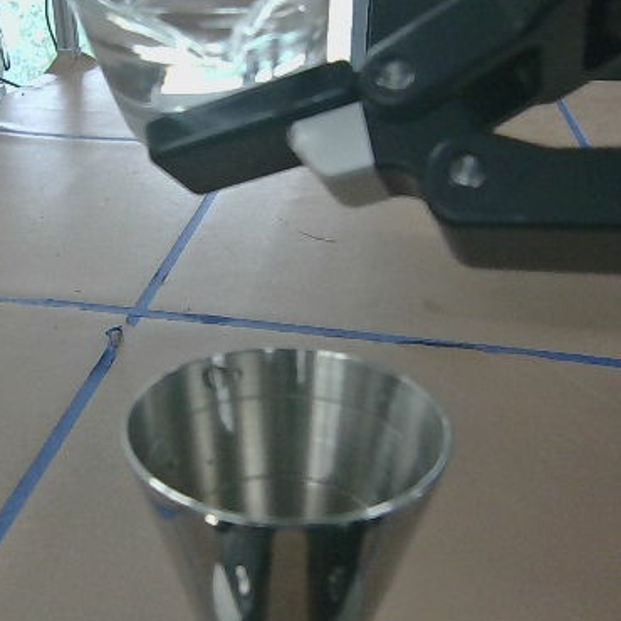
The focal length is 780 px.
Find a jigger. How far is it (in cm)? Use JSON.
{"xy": [287, 465], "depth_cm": 22.6}
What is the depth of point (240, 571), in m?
0.17
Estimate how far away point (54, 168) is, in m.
0.89
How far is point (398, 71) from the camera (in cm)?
12.1
